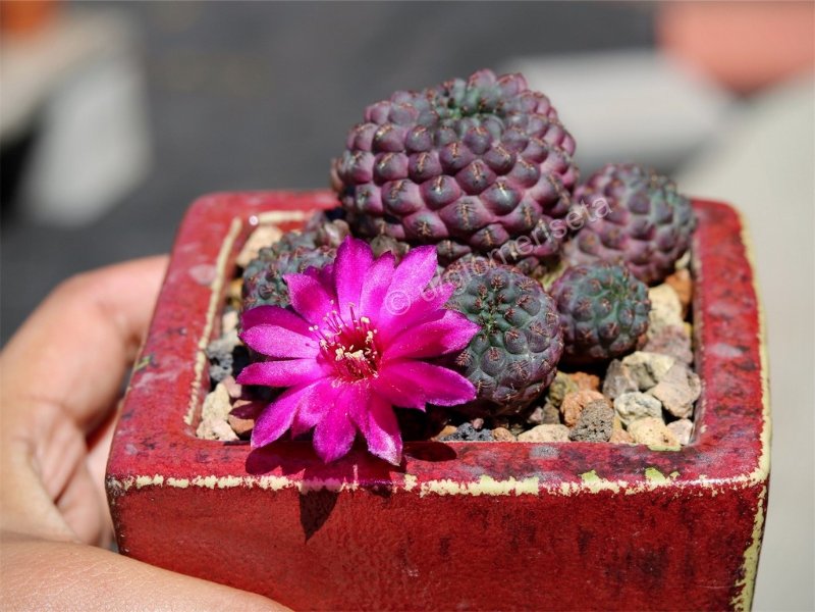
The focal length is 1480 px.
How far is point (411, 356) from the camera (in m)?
0.248
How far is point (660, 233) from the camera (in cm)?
29.2
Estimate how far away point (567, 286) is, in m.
0.275
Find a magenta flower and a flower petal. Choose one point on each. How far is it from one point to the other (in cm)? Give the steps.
Magenta flower: at (356, 350), depth ≈ 25.7 cm
Flower petal: at (430, 381), depth ≈ 24.3 cm
Difference in the image plane ≈ 1.4 cm
Depth difference = 25.7 - 24.3 = 1.4 cm
Distance = sqrt(difference in the image plane^2 + depth difference^2) = sqrt(1.4^2 + 1.4^2) = 2.0 cm
